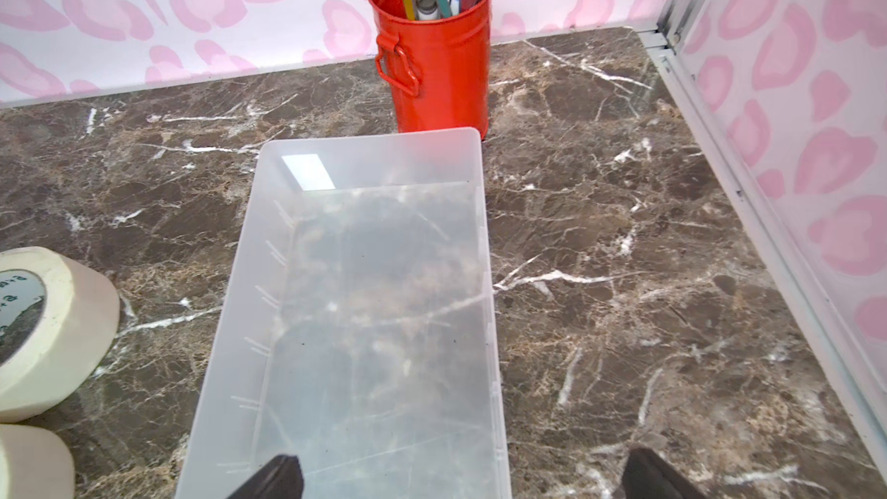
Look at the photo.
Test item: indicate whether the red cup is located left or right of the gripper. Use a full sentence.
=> In this image, the red cup sits on the gripper's left.
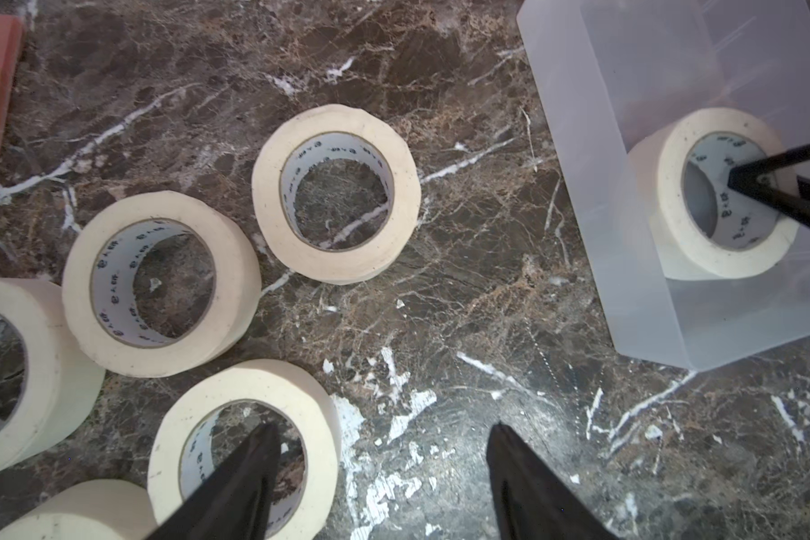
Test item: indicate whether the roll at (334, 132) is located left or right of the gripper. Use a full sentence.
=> In this image, the roll at (334, 132) sits on the gripper's left.
